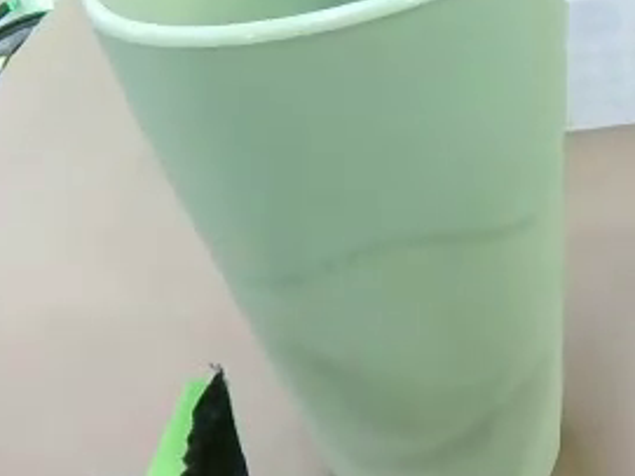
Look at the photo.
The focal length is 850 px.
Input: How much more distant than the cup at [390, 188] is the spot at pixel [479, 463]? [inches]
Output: 2.4in
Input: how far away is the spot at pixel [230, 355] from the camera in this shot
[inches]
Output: 11.5in
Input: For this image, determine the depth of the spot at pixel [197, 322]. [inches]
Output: 12.2in
